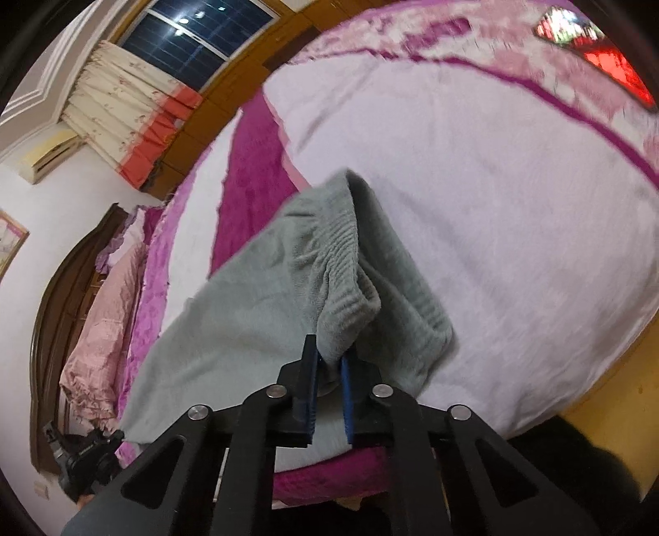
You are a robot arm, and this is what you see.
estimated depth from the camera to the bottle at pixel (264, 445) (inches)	Not in frame.
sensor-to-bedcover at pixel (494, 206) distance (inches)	4
